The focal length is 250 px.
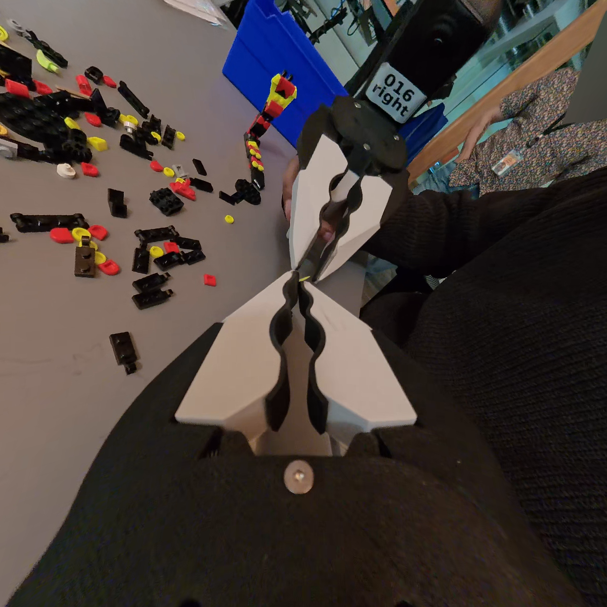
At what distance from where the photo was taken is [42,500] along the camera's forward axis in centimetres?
9.3

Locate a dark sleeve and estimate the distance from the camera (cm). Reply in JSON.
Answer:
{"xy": [492, 295], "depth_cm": 25.4}

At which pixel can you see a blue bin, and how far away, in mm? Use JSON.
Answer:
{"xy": [262, 65], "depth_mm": 375}

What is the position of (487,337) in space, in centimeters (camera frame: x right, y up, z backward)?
(16.8, -3.1, -23.3)

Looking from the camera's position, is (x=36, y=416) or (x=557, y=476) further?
(x=557, y=476)

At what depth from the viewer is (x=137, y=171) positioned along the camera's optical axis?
0.192 m

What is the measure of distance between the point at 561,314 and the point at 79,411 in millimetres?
315

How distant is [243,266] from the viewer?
22.5 cm

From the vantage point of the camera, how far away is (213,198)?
0.239 m

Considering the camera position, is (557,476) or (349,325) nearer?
(349,325)

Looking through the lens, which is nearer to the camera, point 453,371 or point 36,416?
point 36,416

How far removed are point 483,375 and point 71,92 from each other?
15.10 inches

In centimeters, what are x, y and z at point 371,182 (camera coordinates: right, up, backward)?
(5.0, 8.9, -18.6)

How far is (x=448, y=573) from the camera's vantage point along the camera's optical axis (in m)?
0.039

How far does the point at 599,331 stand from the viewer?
17.8 centimetres

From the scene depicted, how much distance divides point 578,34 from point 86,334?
129.03 inches

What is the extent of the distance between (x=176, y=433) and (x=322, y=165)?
0.170 metres

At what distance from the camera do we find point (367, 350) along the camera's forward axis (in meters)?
0.085

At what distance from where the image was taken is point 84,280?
0.134 metres

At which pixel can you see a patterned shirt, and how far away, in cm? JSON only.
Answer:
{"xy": [544, 141], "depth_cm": 126.3}
